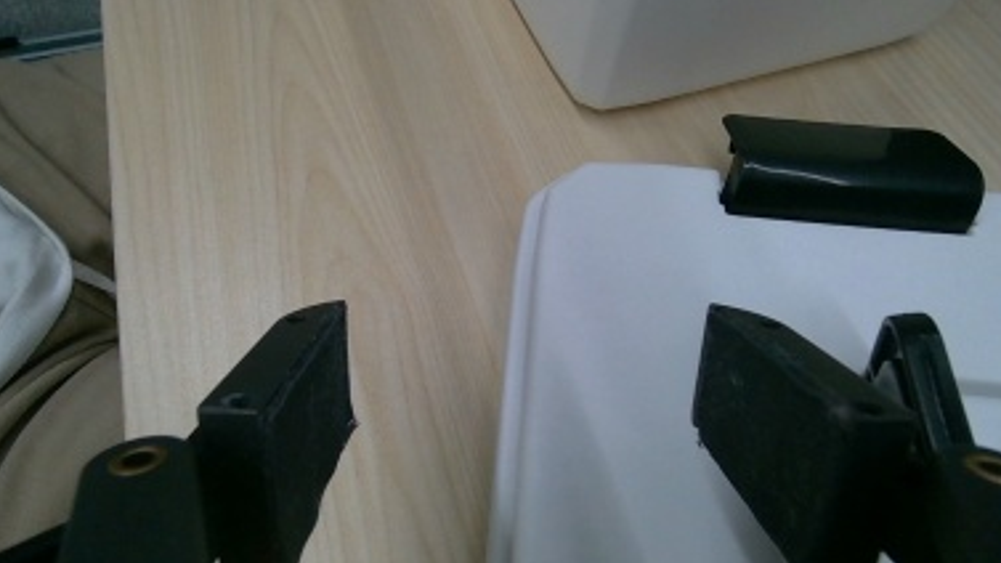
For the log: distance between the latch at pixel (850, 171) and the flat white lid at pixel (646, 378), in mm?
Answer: My estimate is 85 mm.
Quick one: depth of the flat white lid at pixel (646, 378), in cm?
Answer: Looks like 14.5 cm.
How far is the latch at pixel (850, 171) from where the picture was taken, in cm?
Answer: Around 16.0 cm.
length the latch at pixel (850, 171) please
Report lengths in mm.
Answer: Maybe 67 mm.
